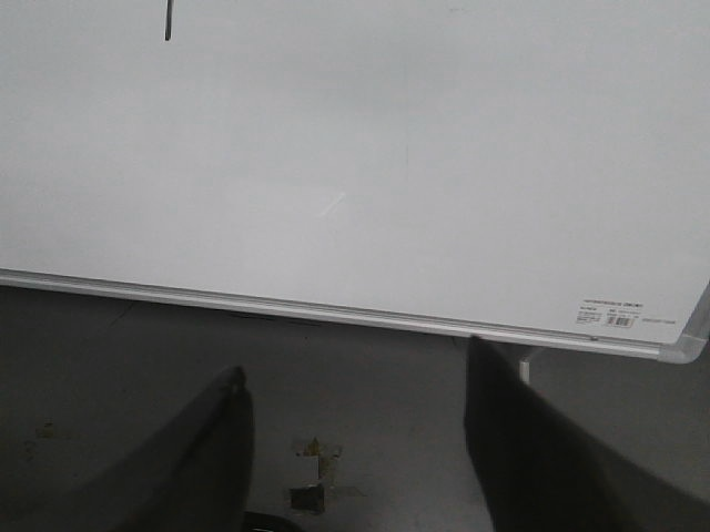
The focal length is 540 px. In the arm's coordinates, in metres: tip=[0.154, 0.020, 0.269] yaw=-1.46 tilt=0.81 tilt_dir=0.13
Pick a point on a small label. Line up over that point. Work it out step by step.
Small label: at (605, 313)
Going straight down, the gripper lands at: (375, 506)
Offset right in the image ≈ 0.187 m
Offset up in the image ≈ 0.123 m
Image right, in the arm's axes = (cos(yaw), sin(yaw)) = (cos(-1.46), sin(-1.46)) = (0.111, -0.994)
Image up, in the arm's axes = (-sin(yaw), cos(yaw)) = (0.994, 0.111)
Move = offset right × image right + offset up × image up = 0.187 × (0.111, -0.994) + 0.123 × (0.994, 0.111) = (0.143, -0.172) m
Goal = tip + move = (0.154, 0.020) + (0.143, -0.172) = (0.297, -0.152) m
Distance to move = √(0.143² + (-0.172)²) = 0.224 m
Already lined up (within 0.02 m)? 0.224 ≥ 0.02, so no
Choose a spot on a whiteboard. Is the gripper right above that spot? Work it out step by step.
Whiteboard: at (464, 166)
Going straight down, the gripper lands at: (375, 506)
Offset right in the image ≈ 0.069 m
Offset up in the image ≈ 0.199 m
Image right, in the arm's axes = (cos(yaw), sin(yaw)) = (cos(-1.46), sin(-1.46)) = (0.111, -0.994)
Image up, in the arm's axes = (-sin(yaw), cos(yaw)) = (0.994, 0.111)
Move = offset right × image right + offset up × image up = 0.069 × (0.111, -0.994) + 0.199 × (0.994, 0.111) = (0.205, -0.046) m
Goal = tip + move = (0.154, 0.020) + (0.205, -0.046) = (0.359, -0.026) m
Distance to move = √(0.205² + (-0.046)²) = 0.210 m
Lined up (within 0.02 m)? 0.210 ≥ 0.02, so no
